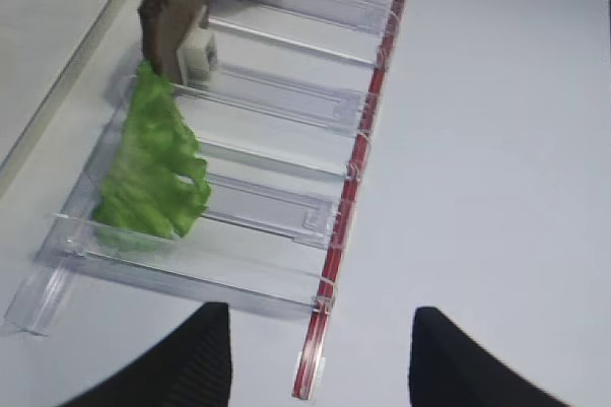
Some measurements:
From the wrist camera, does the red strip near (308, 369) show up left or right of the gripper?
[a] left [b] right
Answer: [a]
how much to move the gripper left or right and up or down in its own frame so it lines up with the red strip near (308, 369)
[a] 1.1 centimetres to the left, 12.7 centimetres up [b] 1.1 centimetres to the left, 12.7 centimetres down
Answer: [b]
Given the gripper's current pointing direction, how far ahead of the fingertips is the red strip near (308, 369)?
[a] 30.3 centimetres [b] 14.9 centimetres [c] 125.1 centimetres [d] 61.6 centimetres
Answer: [b]
